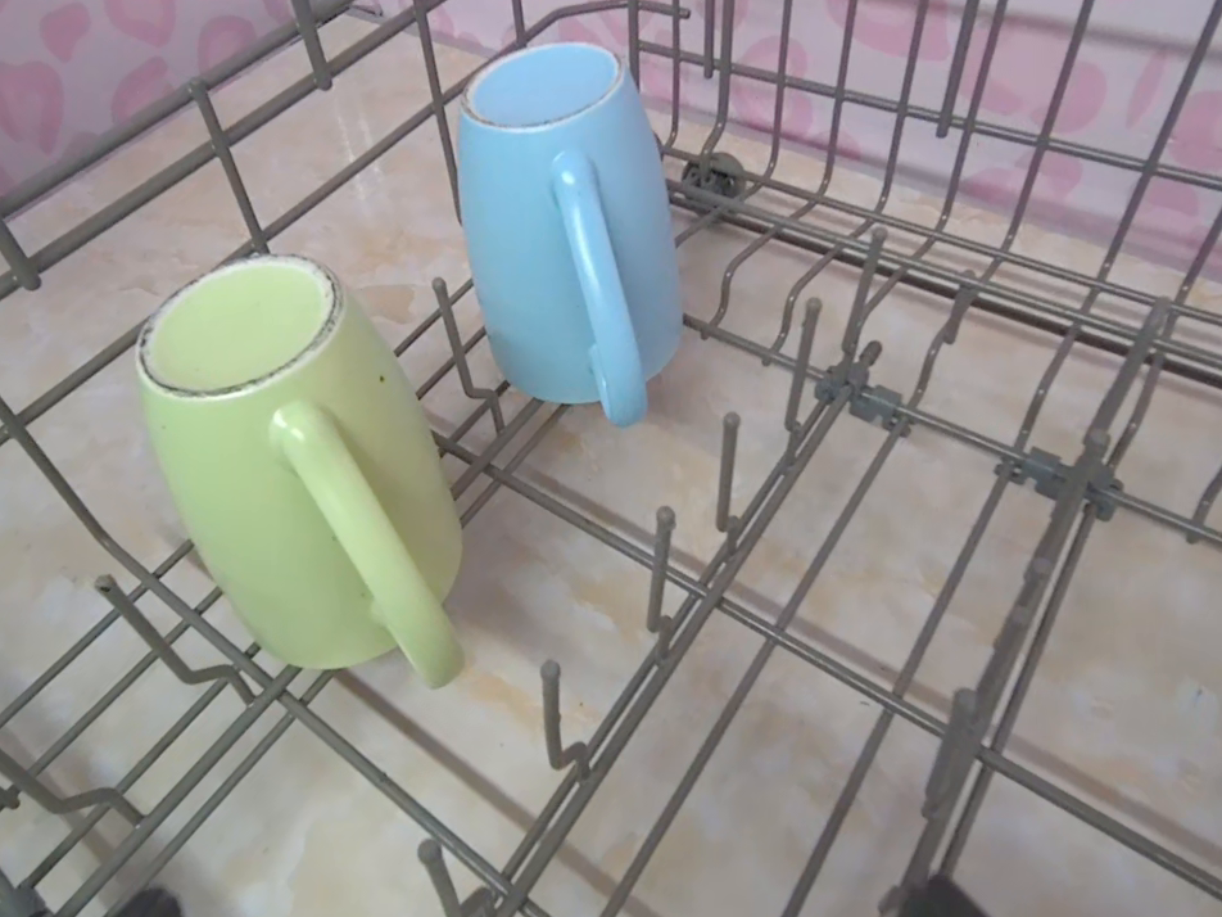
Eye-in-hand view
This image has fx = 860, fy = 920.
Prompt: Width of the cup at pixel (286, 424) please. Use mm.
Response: It's about 70 mm across.

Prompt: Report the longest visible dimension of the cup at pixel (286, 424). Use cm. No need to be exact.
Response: I make the cup at pixel (286, 424) about 11 cm.

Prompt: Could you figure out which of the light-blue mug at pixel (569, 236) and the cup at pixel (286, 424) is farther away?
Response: The light-blue mug is the farther one.

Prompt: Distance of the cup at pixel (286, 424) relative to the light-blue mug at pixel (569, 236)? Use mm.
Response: Roughly 114 mm in a straight line.

